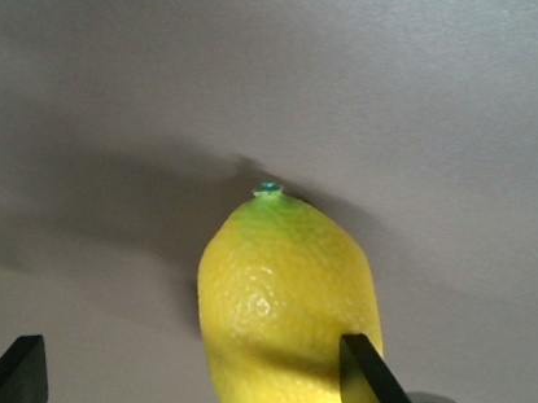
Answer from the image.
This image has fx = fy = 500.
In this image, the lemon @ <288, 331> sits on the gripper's right.
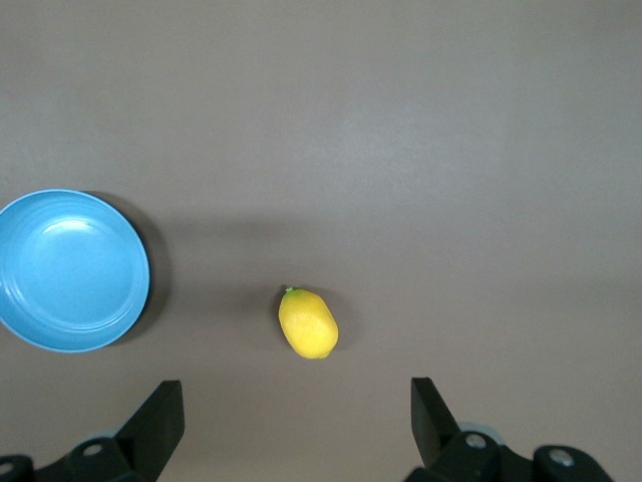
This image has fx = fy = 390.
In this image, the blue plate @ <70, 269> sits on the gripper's left.
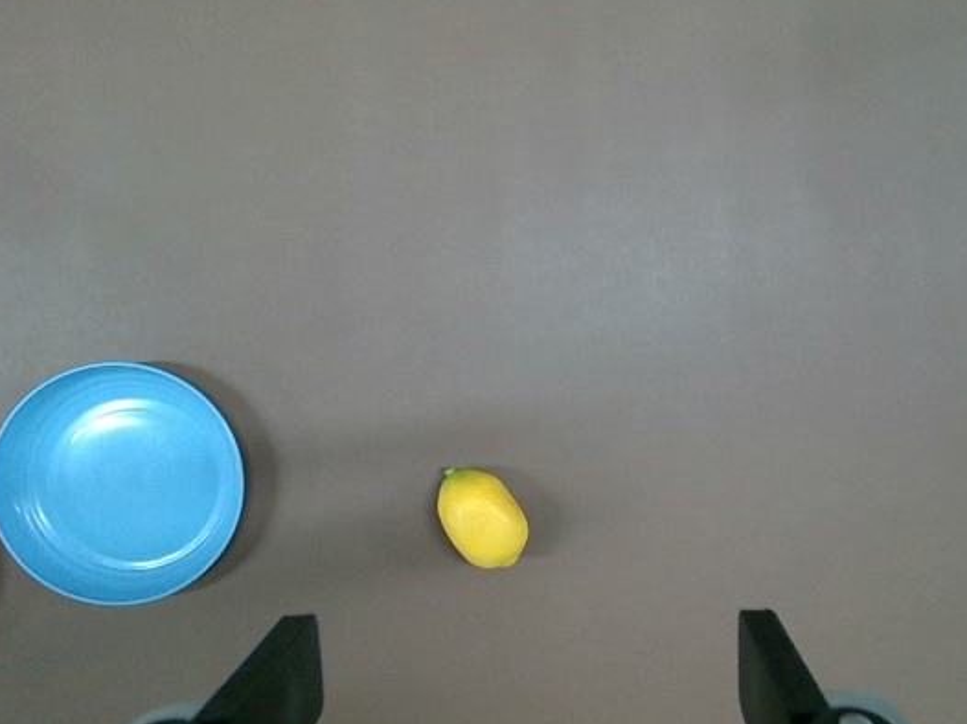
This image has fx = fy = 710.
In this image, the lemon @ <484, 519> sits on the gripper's left.
